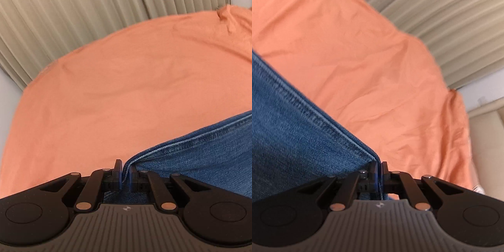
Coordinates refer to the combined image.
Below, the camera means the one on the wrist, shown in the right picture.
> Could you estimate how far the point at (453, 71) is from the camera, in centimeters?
123.4
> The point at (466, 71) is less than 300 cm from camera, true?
Yes
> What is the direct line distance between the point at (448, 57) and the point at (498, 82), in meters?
0.634
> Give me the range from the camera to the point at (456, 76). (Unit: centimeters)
127.5
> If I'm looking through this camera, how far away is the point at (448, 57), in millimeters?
1125
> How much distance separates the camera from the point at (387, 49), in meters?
0.280
